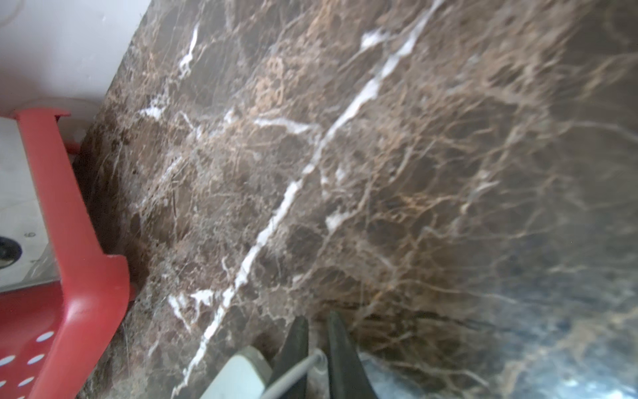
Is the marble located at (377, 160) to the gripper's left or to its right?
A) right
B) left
A
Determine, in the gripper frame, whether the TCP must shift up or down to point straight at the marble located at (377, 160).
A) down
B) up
B
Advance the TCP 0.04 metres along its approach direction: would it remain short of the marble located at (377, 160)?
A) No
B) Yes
A
